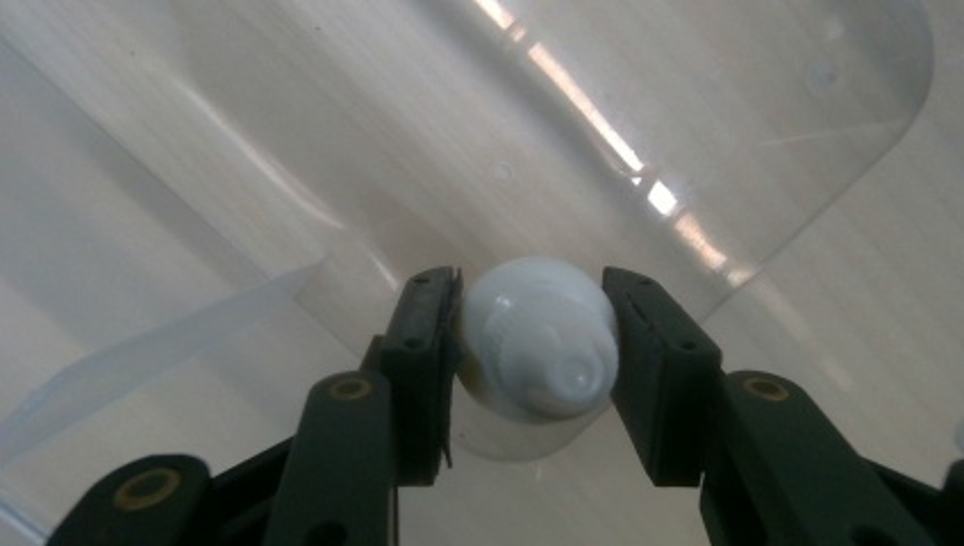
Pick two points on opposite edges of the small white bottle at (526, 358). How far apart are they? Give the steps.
Actual size ≈ 2.5 cm
Endpoints: (468, 354), (616, 365)
Apparent size = sqrt((616 - 468)^2 + (365 - 354)^2) = 148 px
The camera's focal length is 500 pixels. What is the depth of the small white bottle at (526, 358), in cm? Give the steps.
Distance from the camera = focal length * actual size / apparent size = 500 * 2.5 / 148 = 8.4 cm
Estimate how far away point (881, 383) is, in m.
0.16
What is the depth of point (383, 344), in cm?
7.6
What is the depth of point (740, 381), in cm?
7.1
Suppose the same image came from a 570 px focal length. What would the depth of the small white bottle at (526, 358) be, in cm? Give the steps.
Distance from the camera = focal length * actual size / apparent size = 570 * 2.5 / 148 = 9.6 cm
